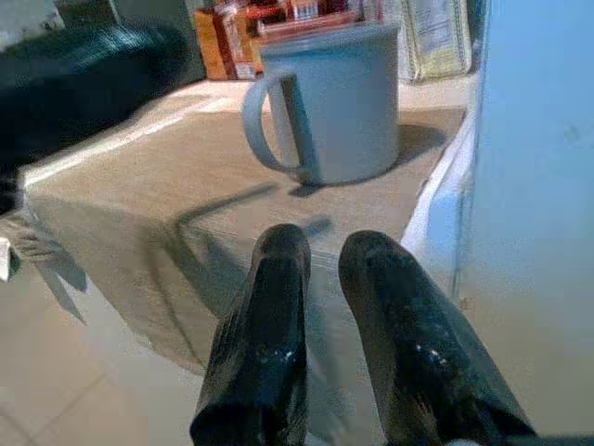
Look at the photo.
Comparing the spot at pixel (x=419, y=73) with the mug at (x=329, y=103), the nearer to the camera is the mug at (x=329, y=103).
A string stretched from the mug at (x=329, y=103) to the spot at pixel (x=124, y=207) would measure 14.9 centimetres.
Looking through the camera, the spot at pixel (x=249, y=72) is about 60.9 centimetres away.
